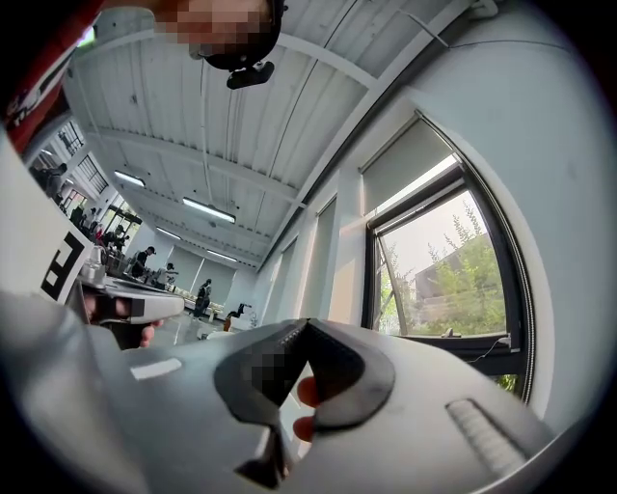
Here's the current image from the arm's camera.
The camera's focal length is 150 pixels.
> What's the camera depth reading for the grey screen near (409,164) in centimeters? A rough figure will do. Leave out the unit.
76
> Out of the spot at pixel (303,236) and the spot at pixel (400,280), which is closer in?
spot at pixel (400,280)
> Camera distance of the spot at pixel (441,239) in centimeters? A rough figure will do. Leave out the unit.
65
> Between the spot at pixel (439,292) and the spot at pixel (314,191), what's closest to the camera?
spot at pixel (439,292)
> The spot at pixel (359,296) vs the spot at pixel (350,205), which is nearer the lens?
spot at pixel (359,296)
